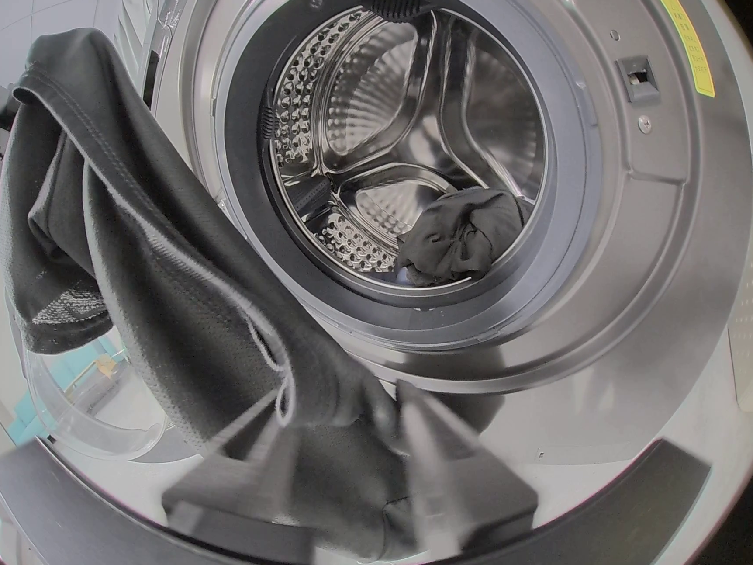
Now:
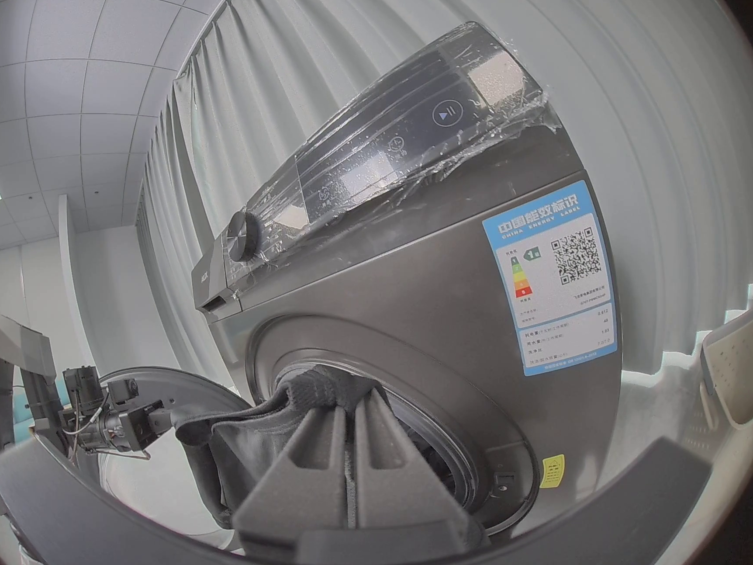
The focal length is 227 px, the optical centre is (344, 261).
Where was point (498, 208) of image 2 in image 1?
out of view
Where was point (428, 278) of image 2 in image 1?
out of view
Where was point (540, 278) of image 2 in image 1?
out of view
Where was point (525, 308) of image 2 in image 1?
out of view
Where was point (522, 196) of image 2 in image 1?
out of view
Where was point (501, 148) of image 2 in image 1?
out of view
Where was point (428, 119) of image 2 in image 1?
out of view
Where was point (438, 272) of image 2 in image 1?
out of view
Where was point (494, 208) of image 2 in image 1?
out of view
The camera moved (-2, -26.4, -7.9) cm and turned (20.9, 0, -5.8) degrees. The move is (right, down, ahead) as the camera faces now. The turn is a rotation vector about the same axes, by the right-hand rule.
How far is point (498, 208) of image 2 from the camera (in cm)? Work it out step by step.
In image 1: out of view, so can't triangulate
Depth by eye ≈ 11.6 cm
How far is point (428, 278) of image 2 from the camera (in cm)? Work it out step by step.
In image 1: out of view, so can't triangulate
Depth by eye ≈ 14.9 cm
